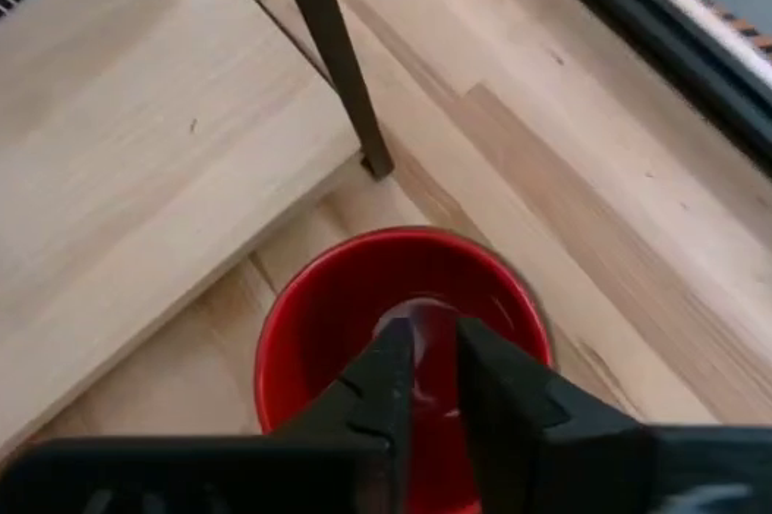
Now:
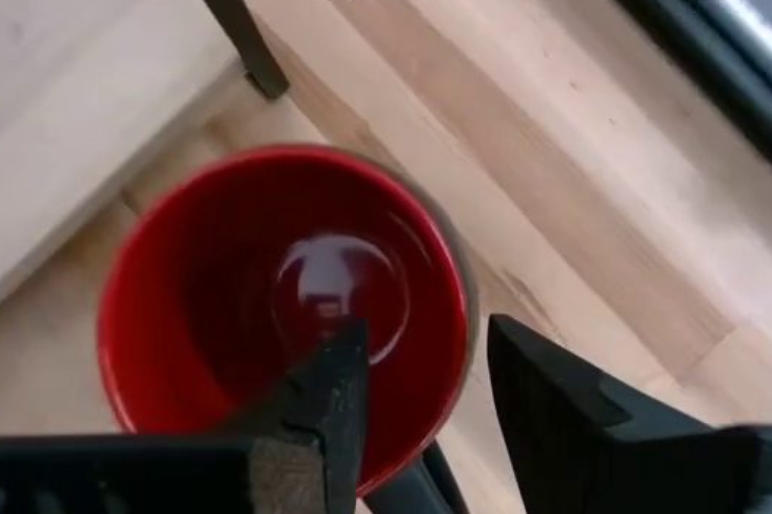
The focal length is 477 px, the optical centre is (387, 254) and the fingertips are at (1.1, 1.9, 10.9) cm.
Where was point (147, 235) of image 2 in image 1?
[287, 303]
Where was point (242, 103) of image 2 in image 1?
[352, 181]
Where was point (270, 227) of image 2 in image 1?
[379, 294]
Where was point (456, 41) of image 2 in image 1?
[545, 138]
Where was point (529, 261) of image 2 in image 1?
[602, 331]
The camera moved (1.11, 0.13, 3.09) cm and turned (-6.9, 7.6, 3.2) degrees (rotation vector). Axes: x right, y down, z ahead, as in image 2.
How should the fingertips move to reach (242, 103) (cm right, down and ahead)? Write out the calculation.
Match in image 1: (352, 181)
Lens distortion: small
Corrected for the turn = (352, 181) rotated by (6.9, -7.6, -3.2) degrees = (280, 123)
Shift in x = 280 - 242 = 38 px
Pixels from centre = 280 - 387 = -107 px
Depth = (focal length * move right - pixels from centre * move ahead) / shift = (477 * 1.11 - (-107) * 3.09) / 38 = (529.47 - (-330.63)) / 38 = 860.1 / 38 = 22.6 cm
Right of the camera = (x - centre x) * depth / focal length = (242 - 387) * 22.6 / 477 = -6.9 cm
Down from the camera = (y - centre y) * depth / focal length = (103 - 254) * 22.6 / 477 = -7.2 cm
From the fingertips = (right, down, depth) - fingertips = (-6.9, -7.2, 22.6) - (1.1, 1.9, 10.9) = (-8.0, -9.1, 11.7) cm
Would closing now pinch that exact spot? no
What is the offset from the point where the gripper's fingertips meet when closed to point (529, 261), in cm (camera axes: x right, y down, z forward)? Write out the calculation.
Match in image 1: (602, 331)
Lens distortion: small
Corrected for the turn = (602, 331) rotated by (6.9, -7.6, -3.2) degrees = (530, 261)
Shift in x = 530 - 529 = 1 px, too small to triangulate
Depth by eye ≈ 21.6 cm
Right of the camera = (x - centre x) * depth / focal length = (529 - 387) * 21.6 / 477 = 6.4 cm
Down from the camera = (y - centre y) * depth / focal length = (261 - 254) * 21.6 / 477 = 0.3 cm
From the fingertips = (right, down, depth) - fingertips = (6.4, 0.3, 21.6) - (1.1, 1.9, 10.9) = (5.3, -1.6, 10.7) cm
Would closing now pinch that exact spot? no
